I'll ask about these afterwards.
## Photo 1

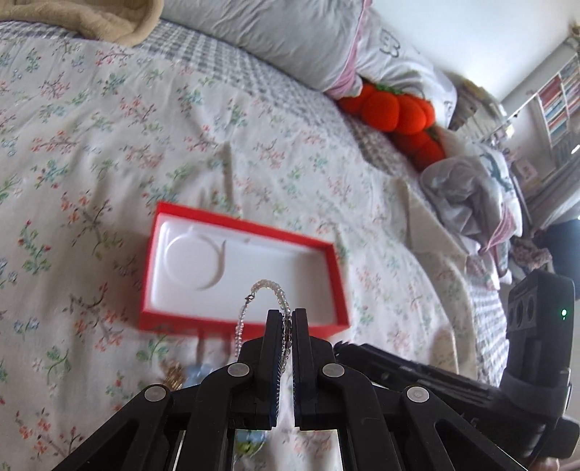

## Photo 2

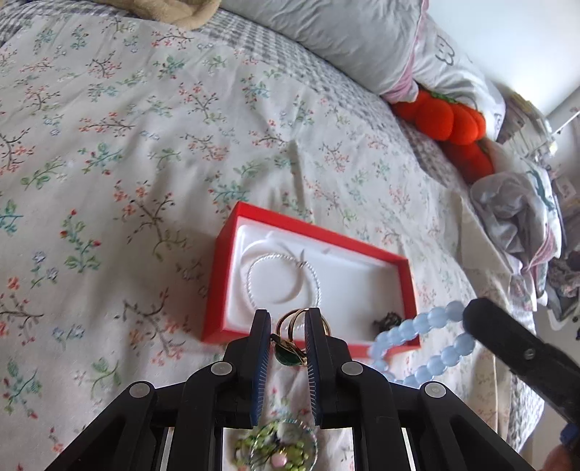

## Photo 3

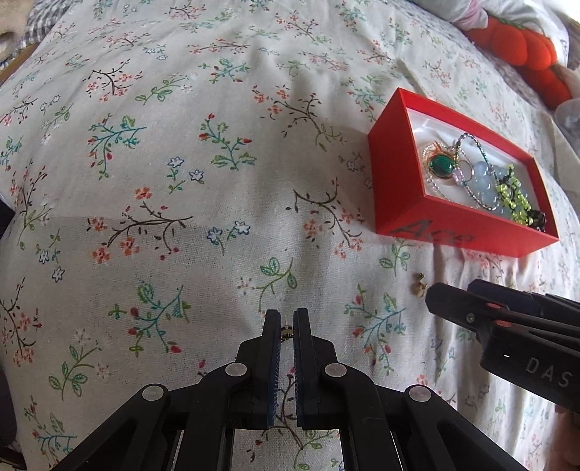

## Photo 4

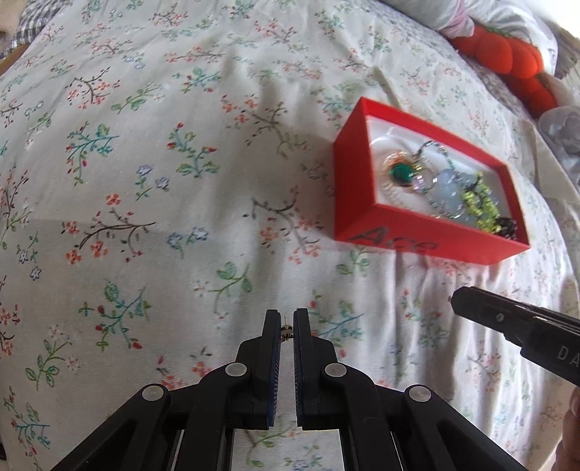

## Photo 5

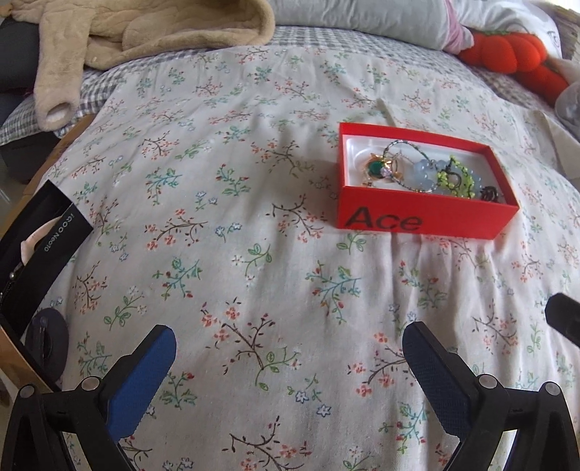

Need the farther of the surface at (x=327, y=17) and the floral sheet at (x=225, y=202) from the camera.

the surface at (x=327, y=17)

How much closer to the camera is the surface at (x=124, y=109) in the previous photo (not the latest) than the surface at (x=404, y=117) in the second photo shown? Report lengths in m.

0.541 m

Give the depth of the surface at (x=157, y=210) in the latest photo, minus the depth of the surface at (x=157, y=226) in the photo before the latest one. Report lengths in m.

0.104 m

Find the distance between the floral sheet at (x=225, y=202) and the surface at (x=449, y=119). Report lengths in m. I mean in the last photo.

0.418 m

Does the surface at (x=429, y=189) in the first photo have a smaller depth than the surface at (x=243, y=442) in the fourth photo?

no

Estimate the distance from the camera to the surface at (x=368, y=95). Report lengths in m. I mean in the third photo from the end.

0.217 m

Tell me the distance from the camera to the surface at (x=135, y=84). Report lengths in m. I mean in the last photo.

0.438 m

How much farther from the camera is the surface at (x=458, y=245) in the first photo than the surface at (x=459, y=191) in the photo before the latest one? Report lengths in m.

0.355 m

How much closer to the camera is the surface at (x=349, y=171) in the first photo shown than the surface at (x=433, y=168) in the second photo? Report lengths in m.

0.099 m

